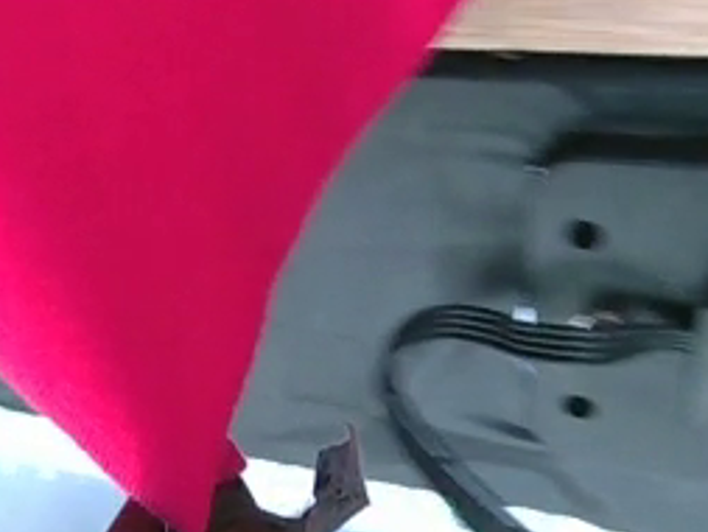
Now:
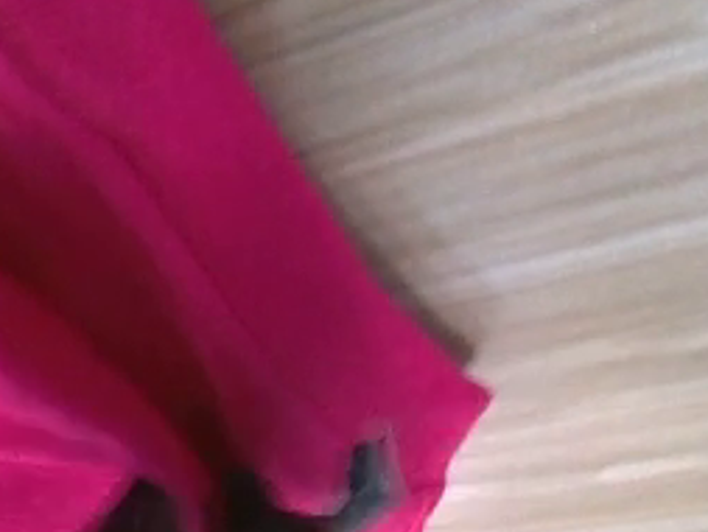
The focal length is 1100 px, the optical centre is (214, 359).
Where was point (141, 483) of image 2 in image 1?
moved
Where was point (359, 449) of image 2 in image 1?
moved
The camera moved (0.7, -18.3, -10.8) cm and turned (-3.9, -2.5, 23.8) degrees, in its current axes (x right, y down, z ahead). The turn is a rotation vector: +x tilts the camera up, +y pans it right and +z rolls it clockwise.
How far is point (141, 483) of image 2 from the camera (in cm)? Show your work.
In image 1: it moved, so can't triangulate
Depth ≈ 13.4 cm
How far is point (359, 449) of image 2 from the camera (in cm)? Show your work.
In image 1: it moved, so can't triangulate
Depth ≈ 13.5 cm
